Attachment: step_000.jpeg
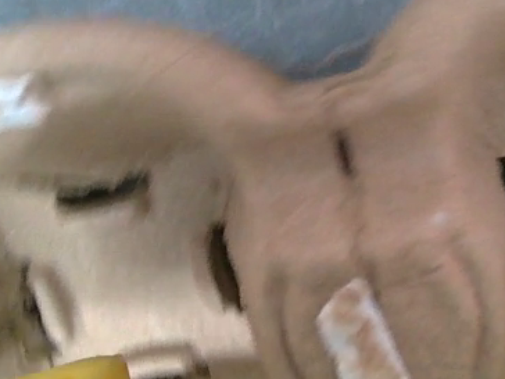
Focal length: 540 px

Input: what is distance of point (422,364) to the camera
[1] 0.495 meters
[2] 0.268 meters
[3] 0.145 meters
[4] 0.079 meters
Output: [4] 0.079 meters
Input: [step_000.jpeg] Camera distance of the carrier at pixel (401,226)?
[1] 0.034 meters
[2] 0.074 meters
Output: [2] 0.074 meters
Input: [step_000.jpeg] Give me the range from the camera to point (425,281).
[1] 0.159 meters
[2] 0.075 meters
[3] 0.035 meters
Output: [2] 0.075 meters
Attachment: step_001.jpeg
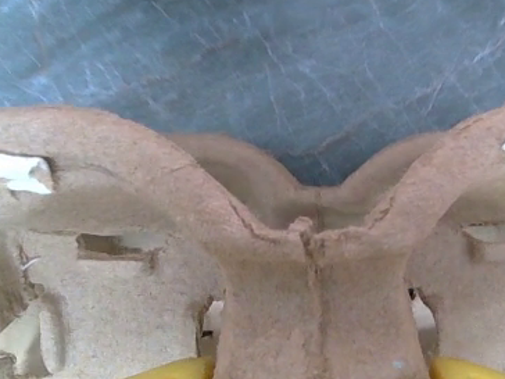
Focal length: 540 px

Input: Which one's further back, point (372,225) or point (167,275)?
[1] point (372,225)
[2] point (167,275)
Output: [2] point (167,275)
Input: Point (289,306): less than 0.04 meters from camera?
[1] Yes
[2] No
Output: [2] No
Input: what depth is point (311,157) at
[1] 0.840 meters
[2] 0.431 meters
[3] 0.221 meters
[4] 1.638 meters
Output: [3] 0.221 meters
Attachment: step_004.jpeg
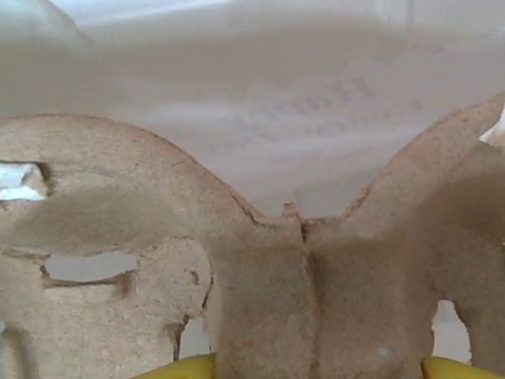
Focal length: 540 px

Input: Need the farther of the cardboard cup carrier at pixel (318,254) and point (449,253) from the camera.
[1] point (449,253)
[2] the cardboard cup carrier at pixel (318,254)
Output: [1] point (449,253)
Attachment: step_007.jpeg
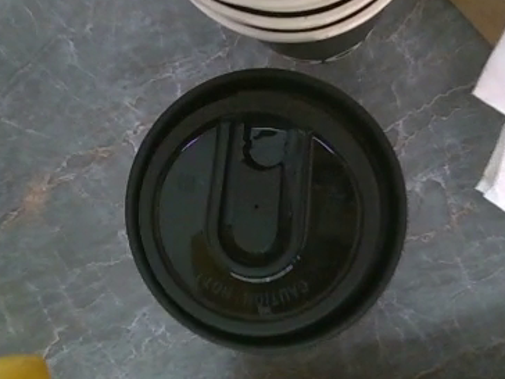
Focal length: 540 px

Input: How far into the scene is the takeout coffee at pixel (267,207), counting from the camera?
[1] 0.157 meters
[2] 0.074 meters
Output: [1] 0.157 meters
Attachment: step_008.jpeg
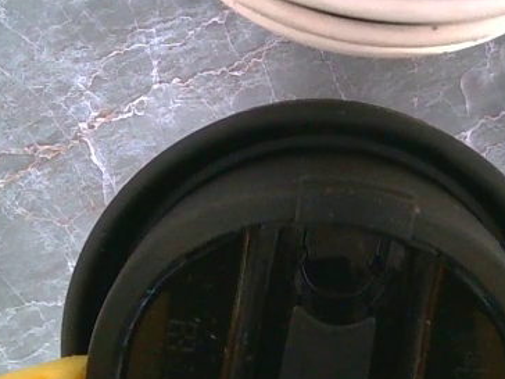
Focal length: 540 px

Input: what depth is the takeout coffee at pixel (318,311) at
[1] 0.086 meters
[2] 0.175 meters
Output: [1] 0.086 meters
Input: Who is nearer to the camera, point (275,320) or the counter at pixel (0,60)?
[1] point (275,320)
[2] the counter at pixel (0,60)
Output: [1] point (275,320)
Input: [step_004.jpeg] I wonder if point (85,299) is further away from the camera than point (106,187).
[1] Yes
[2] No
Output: [1] Yes
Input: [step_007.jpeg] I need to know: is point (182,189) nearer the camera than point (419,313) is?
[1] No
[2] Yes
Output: [2] Yes
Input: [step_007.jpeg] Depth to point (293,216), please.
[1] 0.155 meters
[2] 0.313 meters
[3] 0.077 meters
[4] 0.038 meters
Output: [1] 0.155 meters
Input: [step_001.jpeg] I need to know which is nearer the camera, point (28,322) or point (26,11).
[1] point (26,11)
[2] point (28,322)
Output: [2] point (28,322)
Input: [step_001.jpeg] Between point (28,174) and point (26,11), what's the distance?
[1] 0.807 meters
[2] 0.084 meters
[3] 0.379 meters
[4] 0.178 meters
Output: [4] 0.178 meters
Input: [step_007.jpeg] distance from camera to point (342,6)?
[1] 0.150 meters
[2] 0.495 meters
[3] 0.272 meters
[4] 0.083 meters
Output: [1] 0.150 meters
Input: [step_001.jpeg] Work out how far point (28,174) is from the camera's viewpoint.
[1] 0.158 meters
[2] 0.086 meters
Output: [2] 0.086 meters
